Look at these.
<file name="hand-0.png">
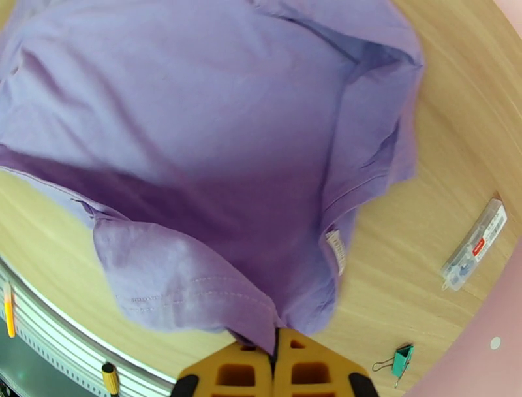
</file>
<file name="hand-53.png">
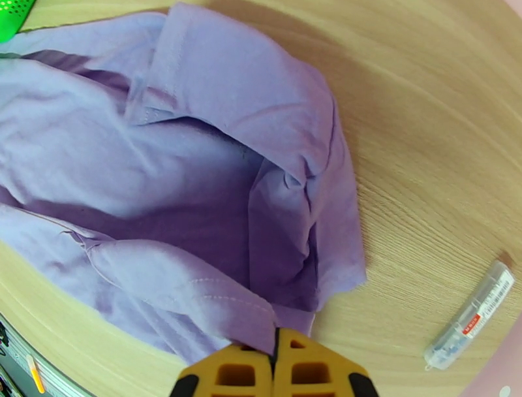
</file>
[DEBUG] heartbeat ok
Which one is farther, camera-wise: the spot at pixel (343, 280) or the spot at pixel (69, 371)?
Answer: spot at pixel (69, 371)
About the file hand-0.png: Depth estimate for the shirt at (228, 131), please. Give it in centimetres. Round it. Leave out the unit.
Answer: 22
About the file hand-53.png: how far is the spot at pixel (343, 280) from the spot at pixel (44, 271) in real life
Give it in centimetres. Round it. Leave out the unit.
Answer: 29
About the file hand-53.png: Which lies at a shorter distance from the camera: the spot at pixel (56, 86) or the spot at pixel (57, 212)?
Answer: spot at pixel (56, 86)
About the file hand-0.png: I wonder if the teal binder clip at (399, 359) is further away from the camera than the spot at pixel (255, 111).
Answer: yes
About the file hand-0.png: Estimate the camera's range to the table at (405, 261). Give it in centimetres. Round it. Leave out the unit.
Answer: 27
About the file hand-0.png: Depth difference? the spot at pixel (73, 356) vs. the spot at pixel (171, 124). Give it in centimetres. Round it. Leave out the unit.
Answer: 6
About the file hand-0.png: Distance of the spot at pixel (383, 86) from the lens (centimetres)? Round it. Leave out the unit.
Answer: 18
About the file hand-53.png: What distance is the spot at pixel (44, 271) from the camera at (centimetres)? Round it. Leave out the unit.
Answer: 20
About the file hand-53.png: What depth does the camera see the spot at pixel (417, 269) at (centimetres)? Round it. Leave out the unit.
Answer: 20
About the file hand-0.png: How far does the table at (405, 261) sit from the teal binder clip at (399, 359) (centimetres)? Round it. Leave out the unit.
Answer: 15
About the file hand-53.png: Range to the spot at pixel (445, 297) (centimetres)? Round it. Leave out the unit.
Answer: 20
